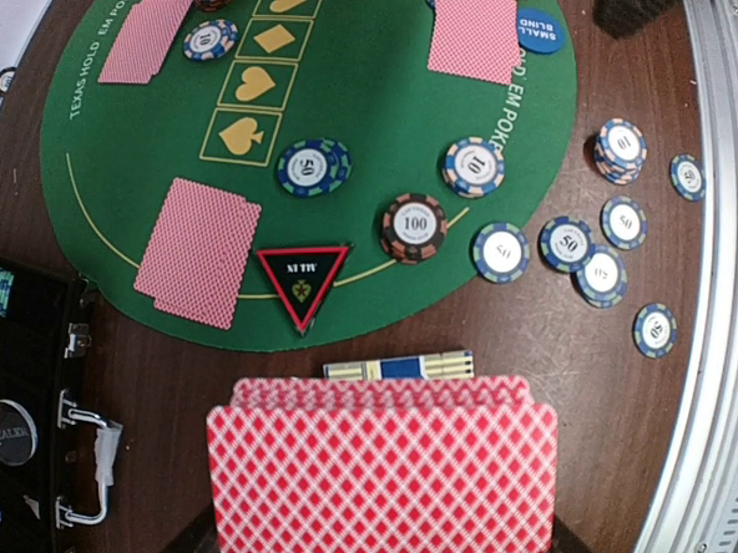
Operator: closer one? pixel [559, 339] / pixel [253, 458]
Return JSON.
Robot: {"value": "pixel [253, 458]"}
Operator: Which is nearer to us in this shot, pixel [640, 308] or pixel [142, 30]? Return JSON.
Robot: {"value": "pixel [640, 308]"}
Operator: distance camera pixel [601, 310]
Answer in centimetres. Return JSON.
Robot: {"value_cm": 26.2}
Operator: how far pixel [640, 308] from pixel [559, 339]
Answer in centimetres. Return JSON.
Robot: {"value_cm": 7.1}
